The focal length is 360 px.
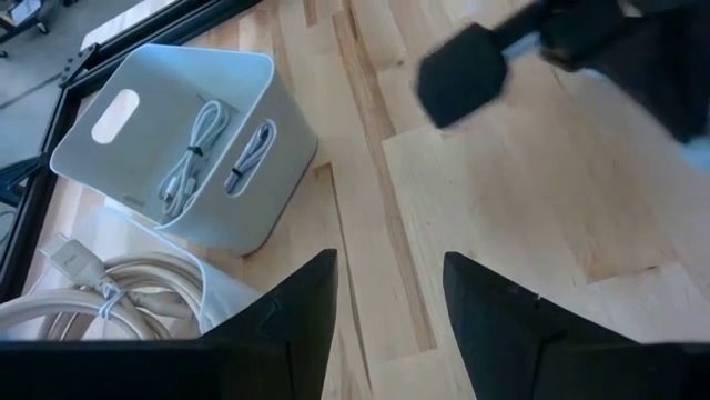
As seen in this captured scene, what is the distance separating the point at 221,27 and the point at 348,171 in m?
0.318

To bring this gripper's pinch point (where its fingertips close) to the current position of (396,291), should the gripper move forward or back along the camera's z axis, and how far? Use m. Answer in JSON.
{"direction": "forward", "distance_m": 0.117}

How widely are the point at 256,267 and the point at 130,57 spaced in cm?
22.8

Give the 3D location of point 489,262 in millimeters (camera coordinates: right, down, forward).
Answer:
(78, 36, 213)

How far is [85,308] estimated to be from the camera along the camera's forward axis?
0.736 ft

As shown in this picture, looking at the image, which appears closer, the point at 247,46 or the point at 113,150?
the point at 113,150

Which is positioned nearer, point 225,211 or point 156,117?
point 225,211

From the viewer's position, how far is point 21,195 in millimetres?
439

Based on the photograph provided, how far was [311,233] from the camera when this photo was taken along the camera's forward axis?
0.269 meters

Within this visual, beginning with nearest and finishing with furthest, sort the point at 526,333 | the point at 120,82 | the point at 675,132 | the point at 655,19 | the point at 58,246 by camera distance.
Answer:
the point at 526,333 < the point at 655,19 < the point at 675,132 < the point at 58,246 < the point at 120,82

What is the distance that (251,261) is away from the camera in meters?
0.278

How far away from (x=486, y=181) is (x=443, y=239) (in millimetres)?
48

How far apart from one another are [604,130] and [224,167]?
23.7 cm

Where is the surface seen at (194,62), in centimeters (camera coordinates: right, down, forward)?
(-14.3, -12.2, 31.1)

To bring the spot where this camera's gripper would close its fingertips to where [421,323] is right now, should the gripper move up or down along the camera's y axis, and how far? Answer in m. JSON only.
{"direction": "down", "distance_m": 0.053}

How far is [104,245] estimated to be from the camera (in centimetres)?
35.4

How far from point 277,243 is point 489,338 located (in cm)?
21.9

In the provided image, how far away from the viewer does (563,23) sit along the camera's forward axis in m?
0.147

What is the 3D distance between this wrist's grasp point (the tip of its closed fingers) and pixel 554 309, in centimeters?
4.9

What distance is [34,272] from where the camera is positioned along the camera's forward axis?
1.233 feet

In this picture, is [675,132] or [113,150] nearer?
[675,132]

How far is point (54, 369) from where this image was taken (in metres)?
0.036

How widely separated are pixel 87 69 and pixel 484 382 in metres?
0.651

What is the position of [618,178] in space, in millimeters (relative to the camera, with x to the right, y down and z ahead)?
(151, -14, 207)

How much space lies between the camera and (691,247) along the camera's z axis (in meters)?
0.181

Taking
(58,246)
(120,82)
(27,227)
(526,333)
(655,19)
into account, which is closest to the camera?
(526,333)

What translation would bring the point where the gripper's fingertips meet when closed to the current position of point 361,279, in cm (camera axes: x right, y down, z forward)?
(-0.8, 3.2, 12.9)
